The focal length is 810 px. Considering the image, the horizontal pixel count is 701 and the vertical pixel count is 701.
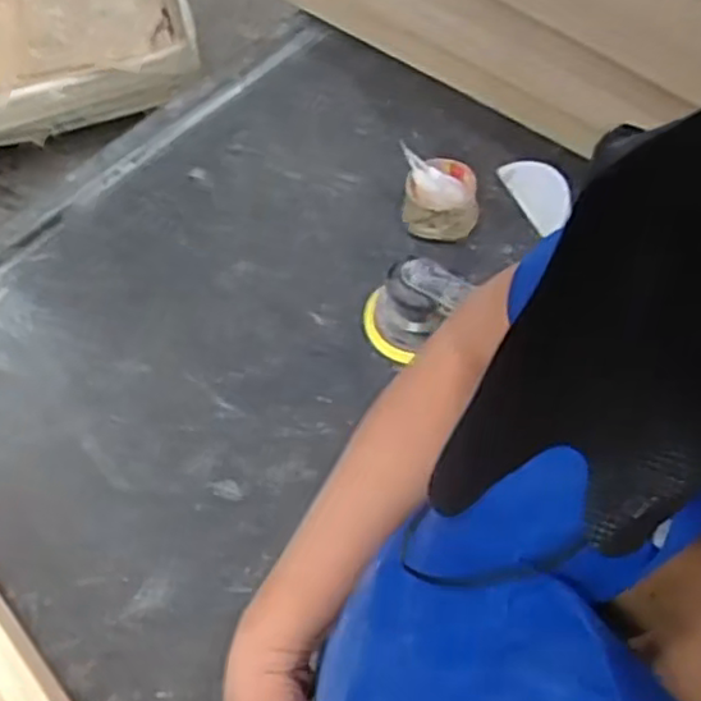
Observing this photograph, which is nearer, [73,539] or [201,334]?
[73,539]

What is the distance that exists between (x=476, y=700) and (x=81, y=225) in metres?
0.867

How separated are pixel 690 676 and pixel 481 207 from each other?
0.845m

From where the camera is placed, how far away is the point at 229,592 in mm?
790

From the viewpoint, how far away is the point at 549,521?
0.955 ft

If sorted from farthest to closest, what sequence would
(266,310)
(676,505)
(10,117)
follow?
(10,117) → (266,310) → (676,505)

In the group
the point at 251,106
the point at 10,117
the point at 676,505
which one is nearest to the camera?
the point at 676,505

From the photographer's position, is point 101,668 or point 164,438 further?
point 164,438

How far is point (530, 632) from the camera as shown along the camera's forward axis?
0.888 feet

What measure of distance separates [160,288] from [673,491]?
2.650ft

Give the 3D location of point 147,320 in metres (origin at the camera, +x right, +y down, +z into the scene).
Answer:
(-0.237, -0.035, 0.947)

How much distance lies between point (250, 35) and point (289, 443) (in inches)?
61.80

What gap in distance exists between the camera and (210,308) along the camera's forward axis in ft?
3.142

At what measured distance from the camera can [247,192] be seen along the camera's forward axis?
1.051m

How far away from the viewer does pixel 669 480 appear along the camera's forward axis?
237 mm

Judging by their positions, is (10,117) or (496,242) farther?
(10,117)

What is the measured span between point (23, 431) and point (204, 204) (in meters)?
0.362

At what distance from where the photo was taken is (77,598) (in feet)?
2.608

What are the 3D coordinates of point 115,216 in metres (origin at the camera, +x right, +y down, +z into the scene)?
(-0.295, -0.168, 1.019)

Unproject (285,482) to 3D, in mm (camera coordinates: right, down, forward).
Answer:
(-68, 139, 845)

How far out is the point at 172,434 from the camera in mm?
874

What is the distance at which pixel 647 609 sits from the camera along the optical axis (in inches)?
10.46

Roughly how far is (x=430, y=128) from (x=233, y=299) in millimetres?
356
